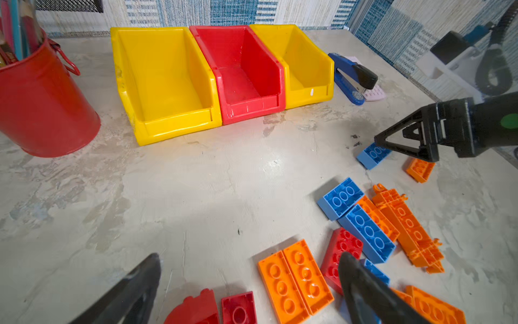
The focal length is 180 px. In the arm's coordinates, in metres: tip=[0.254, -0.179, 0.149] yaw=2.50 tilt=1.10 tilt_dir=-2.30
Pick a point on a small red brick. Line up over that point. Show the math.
Small red brick: at (239, 308)
Going straight down, the gripper lands at: (226, 280)
Gap right in the image ~ 0.012 m
Gap up in the image ~ -0.023 m
Image right, in the arm's axes = (cos(yaw), sin(yaw)) = (cos(2.50), sin(2.50)) = (-0.801, 0.598)
Image up, in the arm's axes = (-sin(yaw), cos(yaw)) = (-0.598, -0.801)
Move = gap right * image right + gap up * image up = 0.012 * (-0.801, 0.598) + (-0.023) * (-0.598, -0.801) = (0.004, 0.026) m
New position = tip + move = (0.254, -0.179) + (0.004, 0.026) = (0.258, -0.153) m
Distance to move = sqrt(0.004**2 + 0.026**2) = 0.026 m
Lined up to begin with (within 0.02 m)? 0.026 >= 0.02, so no
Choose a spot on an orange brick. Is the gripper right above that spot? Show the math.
Orange brick: at (419, 169)
Going straight down, the gripper lands at: (226, 280)
Gap right in the image ~ 0.347 m
Gap up in the image ~ 0.161 m
Image right, in the arm's axes = (cos(yaw), sin(yaw)) = (cos(2.50), sin(2.50)) = (-0.801, 0.598)
Image up, in the arm's axes = (-sin(yaw), cos(yaw)) = (-0.598, -0.801)
Move = gap right * image right + gap up * image up = 0.347 * (-0.801, 0.598) + 0.161 * (-0.598, -0.801) = (-0.374, 0.079) m
New position = tip + move = (0.254, -0.179) + (-0.374, 0.079) = (-0.120, -0.100) m
Distance to move = sqrt((-0.374)**2 + 0.079**2) = 0.382 m
Lined up (within 0.02 m)? 0.382 >= 0.02, so no
